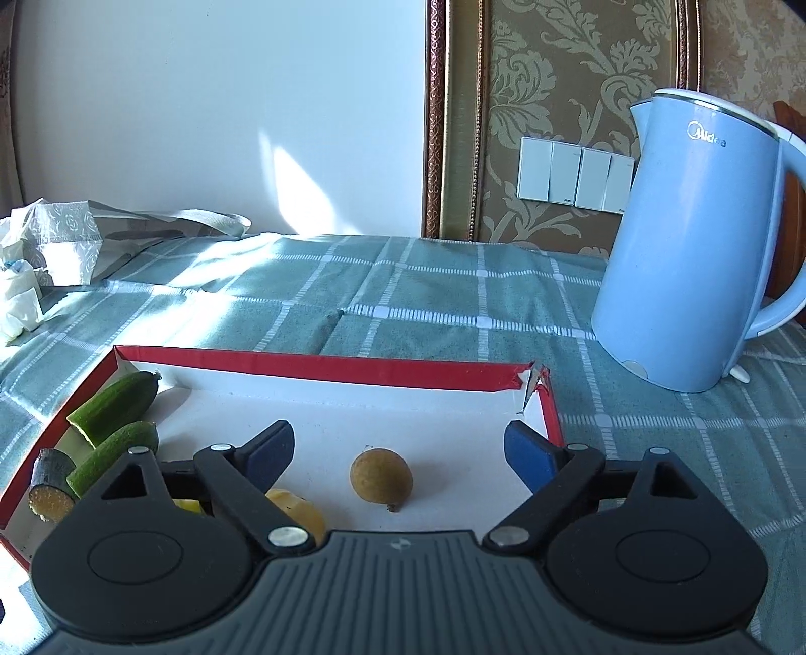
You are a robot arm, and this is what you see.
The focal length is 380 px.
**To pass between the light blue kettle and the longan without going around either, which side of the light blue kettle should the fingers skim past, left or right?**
Left

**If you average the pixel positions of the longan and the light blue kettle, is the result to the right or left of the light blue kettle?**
Left

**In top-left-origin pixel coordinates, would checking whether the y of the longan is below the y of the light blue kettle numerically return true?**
No

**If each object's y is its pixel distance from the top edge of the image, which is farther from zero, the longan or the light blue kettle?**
The longan

